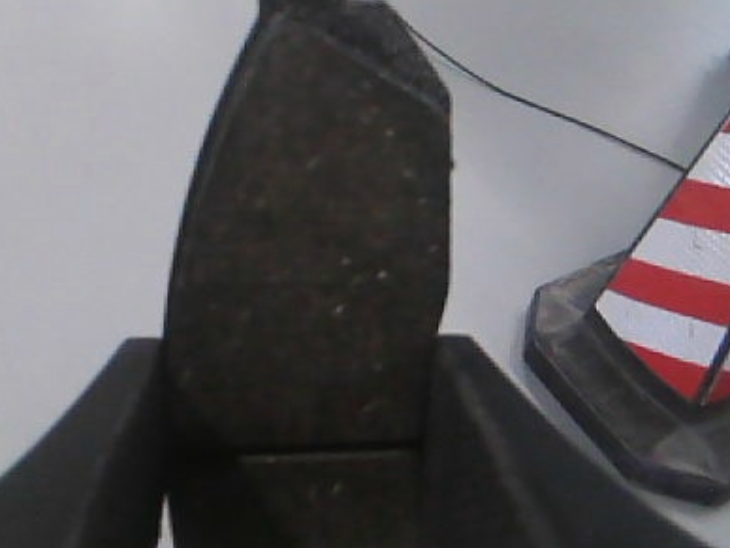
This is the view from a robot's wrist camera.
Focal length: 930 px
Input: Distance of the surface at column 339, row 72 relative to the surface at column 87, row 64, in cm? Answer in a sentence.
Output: The vector from the surface at column 87, row 64 to the surface at column 339, row 72 has a length of 177.8 cm.
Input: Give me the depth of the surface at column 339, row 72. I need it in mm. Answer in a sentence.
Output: The z-distance from the camera to the surface at column 339, row 72 is 112 mm.
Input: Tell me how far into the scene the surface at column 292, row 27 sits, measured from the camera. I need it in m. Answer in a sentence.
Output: The estimated depth of the surface at column 292, row 27 from the camera is 0.112 m.
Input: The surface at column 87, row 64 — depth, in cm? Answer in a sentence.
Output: The estimated depth of the surface at column 87, row 64 from the camera is 176.1 cm.
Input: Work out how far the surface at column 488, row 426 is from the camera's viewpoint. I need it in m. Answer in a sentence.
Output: In this image, the depth of the surface at column 488, row 426 is roughly 0.098 m.
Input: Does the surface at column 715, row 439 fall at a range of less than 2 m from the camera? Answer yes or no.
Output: Yes.
